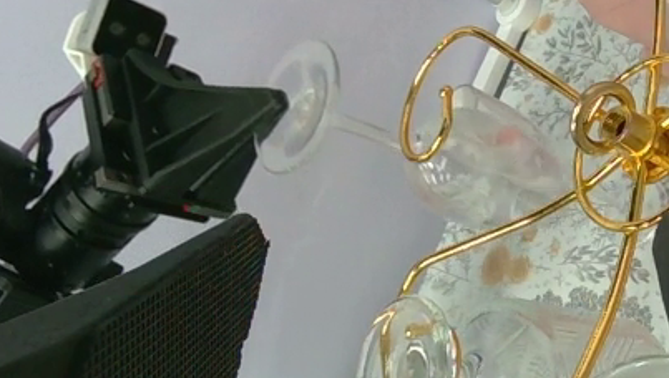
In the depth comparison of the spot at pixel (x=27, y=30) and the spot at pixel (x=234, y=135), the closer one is the spot at pixel (x=234, y=135).
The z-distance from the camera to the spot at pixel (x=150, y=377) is 10 cm.
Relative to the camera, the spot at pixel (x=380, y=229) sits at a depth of 88 cm.
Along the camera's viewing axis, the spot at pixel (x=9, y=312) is 44 cm out.
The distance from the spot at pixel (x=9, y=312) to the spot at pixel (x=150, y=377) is 37 cm.
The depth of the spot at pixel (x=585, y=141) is 20 cm.
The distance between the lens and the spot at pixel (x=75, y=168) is 43 cm.
